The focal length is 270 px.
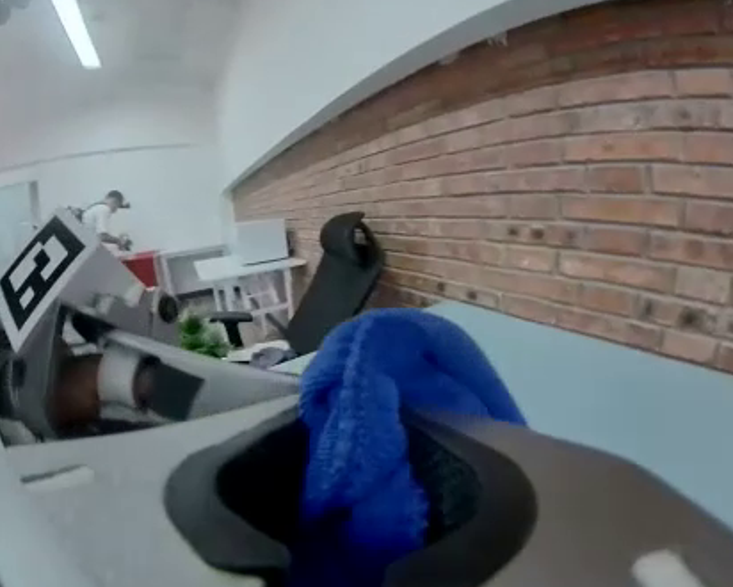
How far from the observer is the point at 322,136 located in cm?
115.2

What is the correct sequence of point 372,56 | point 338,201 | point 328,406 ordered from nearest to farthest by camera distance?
point 328,406 → point 372,56 → point 338,201

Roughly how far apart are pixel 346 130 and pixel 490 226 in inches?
29.47

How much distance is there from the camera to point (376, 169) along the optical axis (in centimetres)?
92.1

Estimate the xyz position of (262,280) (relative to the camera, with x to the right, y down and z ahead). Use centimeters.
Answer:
(-64.6, -7.6, 160.3)

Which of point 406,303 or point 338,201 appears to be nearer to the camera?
point 406,303

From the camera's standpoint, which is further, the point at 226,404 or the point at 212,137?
the point at 212,137

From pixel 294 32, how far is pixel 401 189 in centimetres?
95.4

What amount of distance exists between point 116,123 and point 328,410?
13.630 ft

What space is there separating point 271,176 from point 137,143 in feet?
7.63

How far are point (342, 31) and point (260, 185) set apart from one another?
1607 mm

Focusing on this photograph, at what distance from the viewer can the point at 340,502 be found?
78 millimetres

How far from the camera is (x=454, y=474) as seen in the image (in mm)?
68

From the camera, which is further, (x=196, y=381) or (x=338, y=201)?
(x=338, y=201)

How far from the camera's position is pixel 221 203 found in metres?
3.06

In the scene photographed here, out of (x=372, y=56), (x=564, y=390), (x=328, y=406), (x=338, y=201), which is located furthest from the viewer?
(x=338, y=201)

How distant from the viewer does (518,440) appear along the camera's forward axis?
0.07 metres

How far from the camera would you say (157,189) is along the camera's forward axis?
2.62 meters

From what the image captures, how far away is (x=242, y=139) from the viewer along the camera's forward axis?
1758 mm

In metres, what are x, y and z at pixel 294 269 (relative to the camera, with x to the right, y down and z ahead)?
(-0.472, -0.153, 1.721)

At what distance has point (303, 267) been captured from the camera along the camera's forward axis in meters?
1.62

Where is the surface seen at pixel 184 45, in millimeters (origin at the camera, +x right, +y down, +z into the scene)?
(-1962, -2635, 1825)

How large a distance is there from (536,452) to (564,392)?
0.43 m
